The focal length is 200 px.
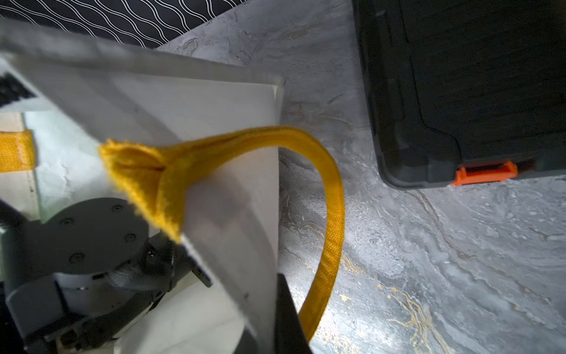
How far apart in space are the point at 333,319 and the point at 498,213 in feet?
0.712

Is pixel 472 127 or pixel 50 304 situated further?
pixel 472 127

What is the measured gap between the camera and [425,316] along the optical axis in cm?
22.2

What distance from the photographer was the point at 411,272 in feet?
0.759

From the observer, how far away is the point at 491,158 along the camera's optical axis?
15.0 centimetres

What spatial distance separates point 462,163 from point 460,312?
0.160 meters

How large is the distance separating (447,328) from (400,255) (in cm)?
7.7

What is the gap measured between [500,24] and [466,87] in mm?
48

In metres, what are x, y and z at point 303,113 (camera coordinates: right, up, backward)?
(0.042, 0.089, -0.308)

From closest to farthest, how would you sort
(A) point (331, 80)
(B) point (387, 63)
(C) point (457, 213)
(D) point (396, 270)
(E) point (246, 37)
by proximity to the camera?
(B) point (387, 63)
(C) point (457, 213)
(D) point (396, 270)
(A) point (331, 80)
(E) point (246, 37)

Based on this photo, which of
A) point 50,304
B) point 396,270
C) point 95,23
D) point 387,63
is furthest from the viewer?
point 95,23

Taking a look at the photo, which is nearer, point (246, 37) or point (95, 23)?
point (246, 37)

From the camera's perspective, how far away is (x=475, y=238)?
8.21 inches

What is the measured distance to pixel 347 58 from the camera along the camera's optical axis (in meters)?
0.285

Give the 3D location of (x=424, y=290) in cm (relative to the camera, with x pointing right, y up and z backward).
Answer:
(16.8, -12.3, -22.5)

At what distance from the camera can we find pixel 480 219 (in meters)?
0.208

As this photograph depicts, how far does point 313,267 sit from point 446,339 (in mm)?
154

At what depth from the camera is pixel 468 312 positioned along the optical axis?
20.7 centimetres

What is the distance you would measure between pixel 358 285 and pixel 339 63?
0.286 meters

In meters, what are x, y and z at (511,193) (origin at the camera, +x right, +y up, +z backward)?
(0.238, -0.017, -0.199)

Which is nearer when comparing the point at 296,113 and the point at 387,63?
the point at 387,63

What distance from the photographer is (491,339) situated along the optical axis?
0.648 feet

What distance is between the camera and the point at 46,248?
0.426ft
